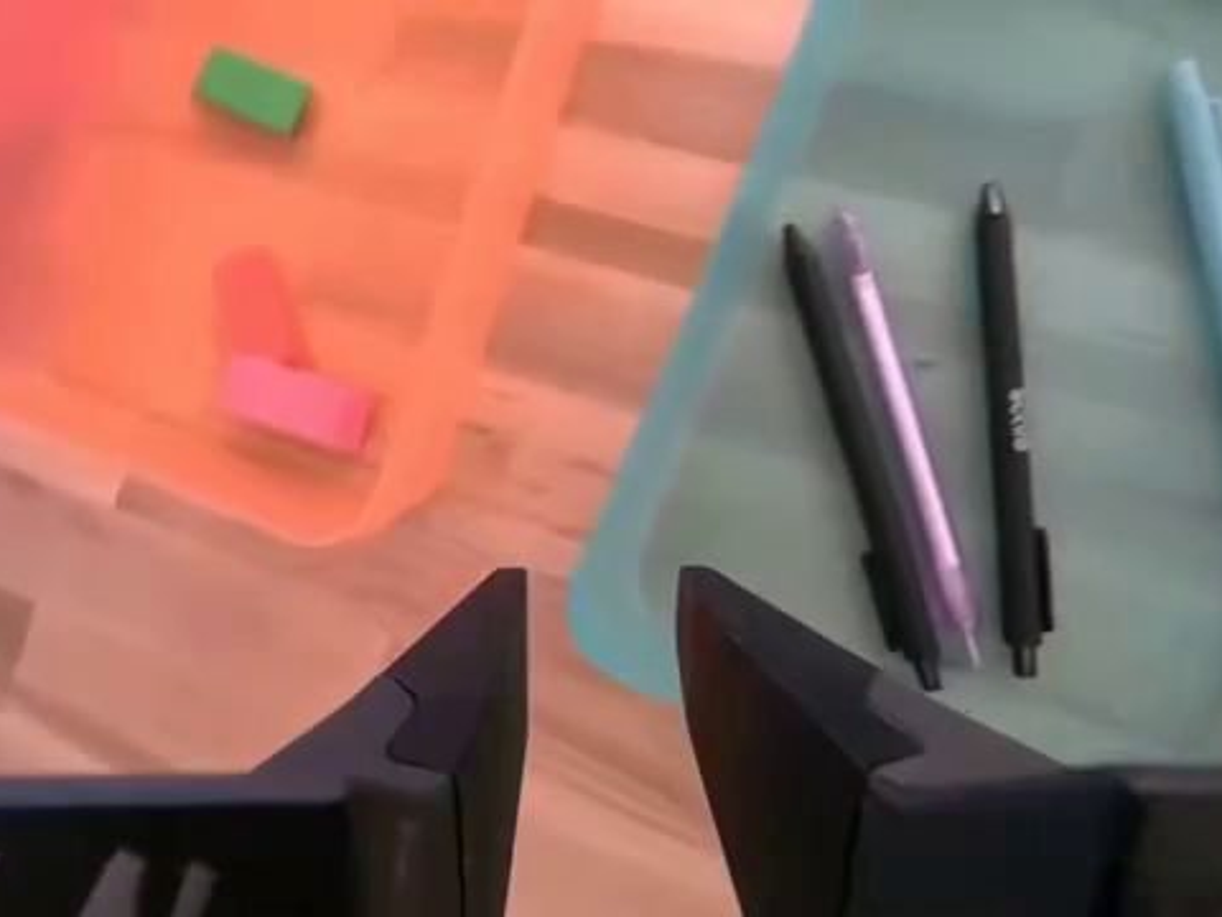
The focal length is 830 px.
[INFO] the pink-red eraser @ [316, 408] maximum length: 2.1 inches.
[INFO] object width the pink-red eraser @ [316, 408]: 0.9 inches.
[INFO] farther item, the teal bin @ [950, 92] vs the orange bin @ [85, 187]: The orange bin.
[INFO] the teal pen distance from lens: 9.4 inches.
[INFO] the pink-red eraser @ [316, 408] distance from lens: 11.1 inches.
